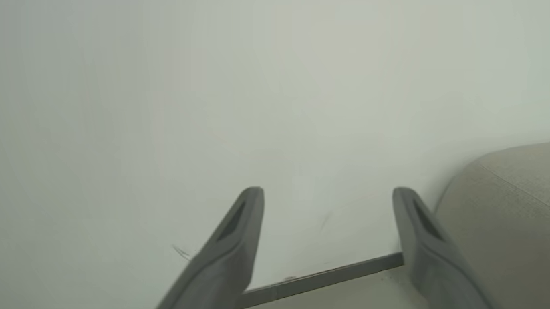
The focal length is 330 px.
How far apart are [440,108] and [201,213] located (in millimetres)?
472

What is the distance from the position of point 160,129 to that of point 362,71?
319mm

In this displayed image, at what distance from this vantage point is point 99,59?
1.440ft

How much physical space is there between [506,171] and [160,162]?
0.579m

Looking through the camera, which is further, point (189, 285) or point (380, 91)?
point (380, 91)

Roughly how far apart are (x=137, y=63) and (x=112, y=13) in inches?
2.46

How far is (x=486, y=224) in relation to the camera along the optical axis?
529 mm

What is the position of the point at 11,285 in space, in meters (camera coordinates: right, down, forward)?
(-0.392, 0.196, 0.543)

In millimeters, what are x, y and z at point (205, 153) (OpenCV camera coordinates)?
(-103, -1, 525)

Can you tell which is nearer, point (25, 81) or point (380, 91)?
point (25, 81)

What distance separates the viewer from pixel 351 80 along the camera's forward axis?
522 mm

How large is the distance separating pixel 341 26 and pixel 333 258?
0.476 meters

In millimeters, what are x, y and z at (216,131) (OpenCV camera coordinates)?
(-86, -34, 513)

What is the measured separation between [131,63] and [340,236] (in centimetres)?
48.7

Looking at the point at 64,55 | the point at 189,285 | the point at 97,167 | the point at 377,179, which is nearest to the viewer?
the point at 189,285

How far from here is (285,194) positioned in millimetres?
594

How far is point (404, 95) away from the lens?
0.555 meters

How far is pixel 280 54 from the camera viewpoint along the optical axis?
1.575ft

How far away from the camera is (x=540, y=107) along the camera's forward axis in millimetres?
640

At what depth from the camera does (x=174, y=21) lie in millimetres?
435

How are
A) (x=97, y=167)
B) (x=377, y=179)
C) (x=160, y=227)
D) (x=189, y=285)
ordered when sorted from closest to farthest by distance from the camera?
(x=189, y=285), (x=97, y=167), (x=160, y=227), (x=377, y=179)

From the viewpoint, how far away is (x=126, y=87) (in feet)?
1.509

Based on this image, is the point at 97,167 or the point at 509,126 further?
the point at 509,126
